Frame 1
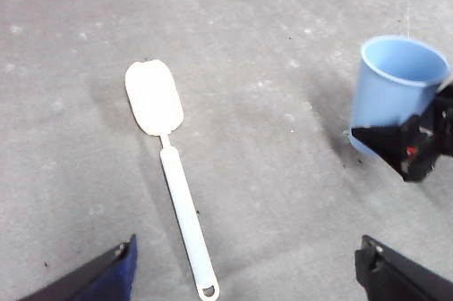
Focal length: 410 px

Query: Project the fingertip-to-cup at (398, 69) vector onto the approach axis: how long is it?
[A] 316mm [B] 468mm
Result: [A] 316mm
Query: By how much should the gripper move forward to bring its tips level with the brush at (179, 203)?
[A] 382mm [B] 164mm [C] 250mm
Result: [C] 250mm
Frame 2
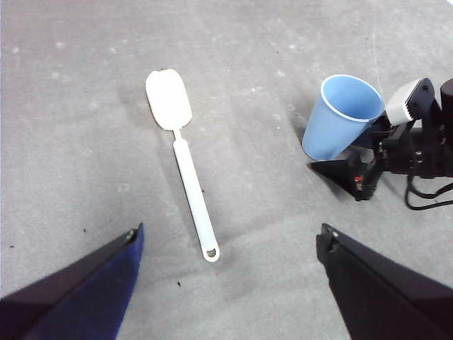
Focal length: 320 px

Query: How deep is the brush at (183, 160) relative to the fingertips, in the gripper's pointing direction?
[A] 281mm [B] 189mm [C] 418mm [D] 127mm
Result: [A] 281mm
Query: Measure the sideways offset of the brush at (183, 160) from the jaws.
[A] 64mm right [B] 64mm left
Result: [B] 64mm left
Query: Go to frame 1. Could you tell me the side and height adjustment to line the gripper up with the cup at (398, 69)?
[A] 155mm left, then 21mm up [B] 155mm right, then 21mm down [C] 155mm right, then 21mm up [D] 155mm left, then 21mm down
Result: [C] 155mm right, then 21mm up
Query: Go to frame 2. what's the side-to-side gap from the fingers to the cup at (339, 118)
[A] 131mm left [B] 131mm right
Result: [B] 131mm right
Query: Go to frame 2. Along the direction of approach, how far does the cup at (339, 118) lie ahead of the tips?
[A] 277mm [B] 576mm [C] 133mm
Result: [A] 277mm
